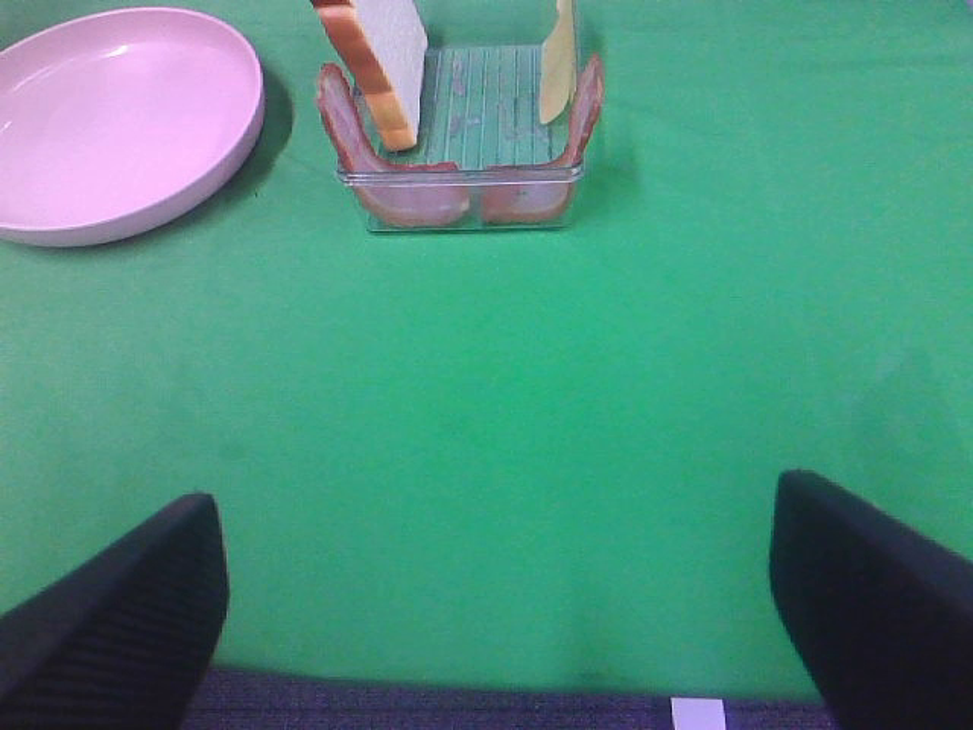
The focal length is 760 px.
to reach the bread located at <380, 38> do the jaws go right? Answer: no
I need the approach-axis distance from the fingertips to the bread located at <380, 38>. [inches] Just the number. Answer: 14.3
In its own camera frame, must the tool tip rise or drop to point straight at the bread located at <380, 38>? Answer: up
